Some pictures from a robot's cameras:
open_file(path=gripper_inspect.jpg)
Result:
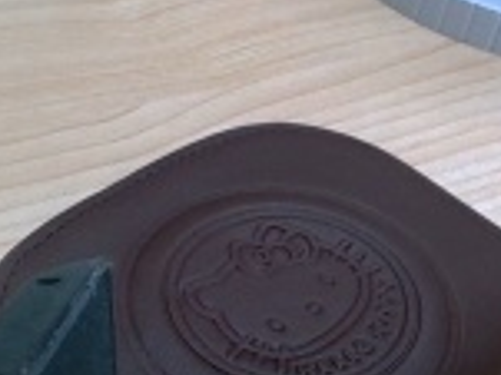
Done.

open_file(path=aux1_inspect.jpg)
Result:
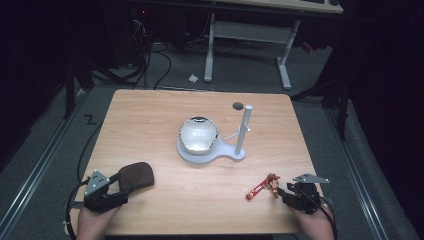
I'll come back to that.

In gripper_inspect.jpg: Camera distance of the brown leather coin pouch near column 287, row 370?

0.123m

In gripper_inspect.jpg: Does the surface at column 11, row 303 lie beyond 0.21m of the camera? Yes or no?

no

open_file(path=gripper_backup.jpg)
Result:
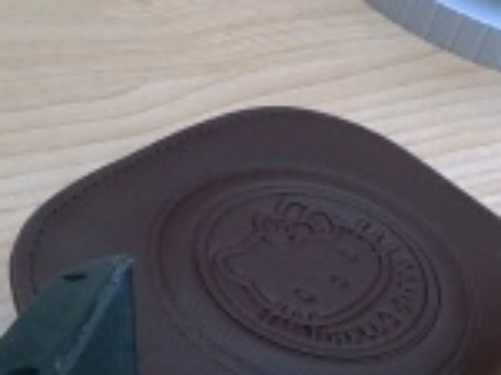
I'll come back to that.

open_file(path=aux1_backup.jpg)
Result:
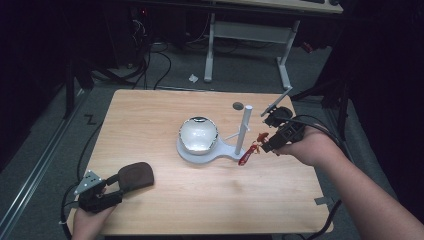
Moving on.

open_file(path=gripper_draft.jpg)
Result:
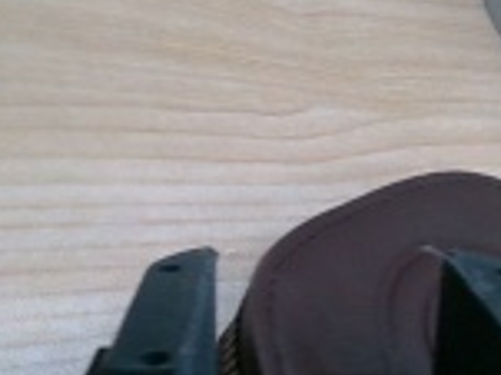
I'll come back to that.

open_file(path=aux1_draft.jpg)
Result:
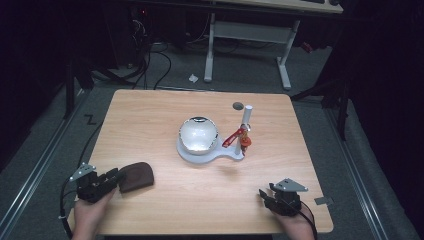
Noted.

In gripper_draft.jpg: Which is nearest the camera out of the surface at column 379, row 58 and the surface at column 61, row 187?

the surface at column 61, row 187

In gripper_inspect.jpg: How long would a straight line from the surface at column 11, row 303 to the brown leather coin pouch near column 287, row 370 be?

0.055m

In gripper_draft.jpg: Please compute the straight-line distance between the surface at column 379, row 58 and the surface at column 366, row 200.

0.115m

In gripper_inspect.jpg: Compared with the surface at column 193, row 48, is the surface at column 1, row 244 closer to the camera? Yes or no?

yes

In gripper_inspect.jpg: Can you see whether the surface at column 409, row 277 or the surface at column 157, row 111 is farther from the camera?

the surface at column 157, row 111

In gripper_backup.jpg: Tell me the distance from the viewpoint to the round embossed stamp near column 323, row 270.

0.140m

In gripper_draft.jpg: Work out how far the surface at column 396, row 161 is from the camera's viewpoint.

0.206m

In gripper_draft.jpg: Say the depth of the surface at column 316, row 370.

0.105m

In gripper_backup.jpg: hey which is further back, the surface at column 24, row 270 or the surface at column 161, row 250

the surface at column 161, row 250

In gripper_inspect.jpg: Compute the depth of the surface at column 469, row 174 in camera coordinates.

0.215m

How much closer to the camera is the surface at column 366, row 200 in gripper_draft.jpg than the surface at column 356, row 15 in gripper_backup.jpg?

0.147m

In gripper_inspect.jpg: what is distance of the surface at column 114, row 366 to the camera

0.117m

